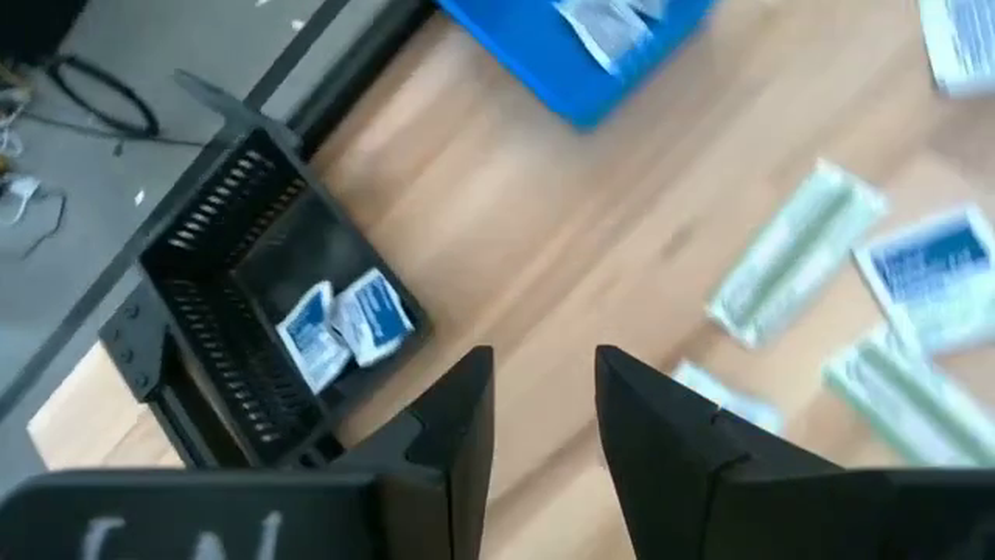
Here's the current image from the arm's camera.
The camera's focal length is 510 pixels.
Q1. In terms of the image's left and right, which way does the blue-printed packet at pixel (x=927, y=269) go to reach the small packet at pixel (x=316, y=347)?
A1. Left

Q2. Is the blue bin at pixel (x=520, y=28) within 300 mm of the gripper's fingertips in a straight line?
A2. Yep

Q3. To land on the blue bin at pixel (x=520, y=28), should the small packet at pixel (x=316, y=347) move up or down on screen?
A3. Up

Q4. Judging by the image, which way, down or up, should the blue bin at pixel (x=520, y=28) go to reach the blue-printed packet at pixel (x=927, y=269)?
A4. Down

